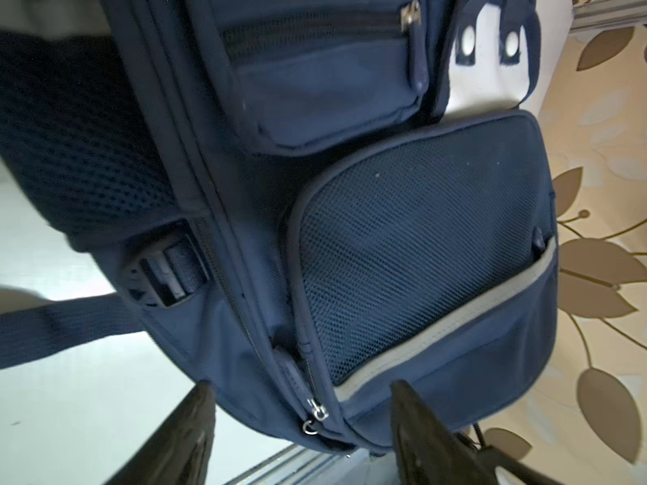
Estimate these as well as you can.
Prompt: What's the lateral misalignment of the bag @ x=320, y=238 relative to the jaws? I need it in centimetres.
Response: 0.9 cm right.

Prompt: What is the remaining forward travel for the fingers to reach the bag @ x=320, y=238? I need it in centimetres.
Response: Approximately 5.2 cm.

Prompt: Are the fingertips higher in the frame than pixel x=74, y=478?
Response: Yes.

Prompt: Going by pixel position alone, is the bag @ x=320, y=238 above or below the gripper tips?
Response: Above.

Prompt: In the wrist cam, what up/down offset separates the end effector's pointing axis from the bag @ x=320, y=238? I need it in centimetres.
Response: 3.3 cm up.

